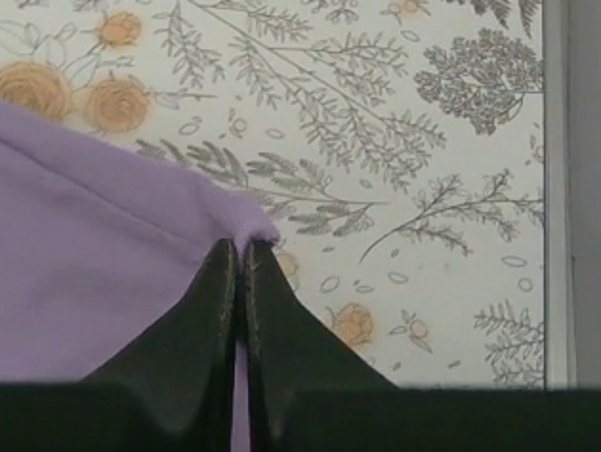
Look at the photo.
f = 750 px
(1) What's the range from the camera to point x=176, y=151?
Solution: I'd estimate 13.1 in.
(2) Which of point x=73, y=319 and point x=325, y=31 is at the front, depth-wise?
Solution: Point x=73, y=319 is nearer the lens.
(3) If you stretched a string from point x=176, y=151 straight to point x=355, y=218, how long would it be?
Solution: The distance is about 3.4 in.
(4) What is the depth value of point x=21, y=174?
Solution: Point x=21, y=174 sits about 12.3 in away.
(5) What's the depth of point x=210, y=42 in this frame?
Solution: It's roughly 13.8 in from the lens.
(6) How far does point x=592, y=109 lie from the point of view of this shot?
Solution: 15.0 in.
